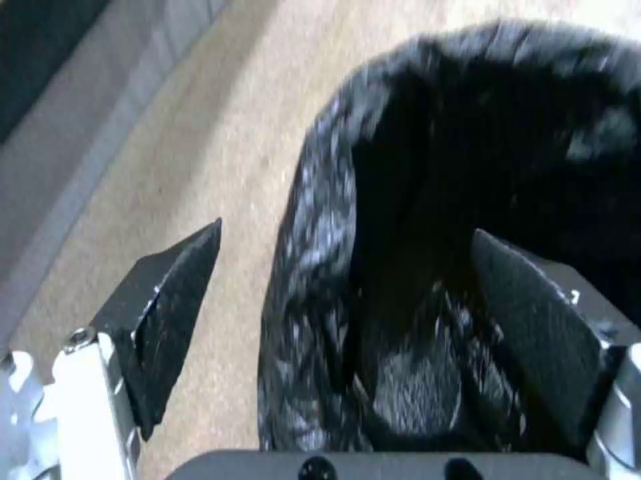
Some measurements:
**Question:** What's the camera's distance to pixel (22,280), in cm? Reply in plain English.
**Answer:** The estimated depth of pixel (22,280) from the camera is 38.2 centimeters.

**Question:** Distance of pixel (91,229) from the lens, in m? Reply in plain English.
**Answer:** The camera is separated from pixel (91,229) by 0.458 meters.

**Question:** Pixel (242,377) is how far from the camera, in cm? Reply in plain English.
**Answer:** Measured from the camera, pixel (242,377) is 39.0 centimeters away.

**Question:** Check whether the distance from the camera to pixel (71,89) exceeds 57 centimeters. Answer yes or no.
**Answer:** No

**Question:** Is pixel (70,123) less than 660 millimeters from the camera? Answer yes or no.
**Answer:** Yes

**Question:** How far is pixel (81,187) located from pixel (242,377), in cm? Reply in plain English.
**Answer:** The real-world distance between pixel (81,187) and pixel (242,377) is approximately 28.6 centimeters.

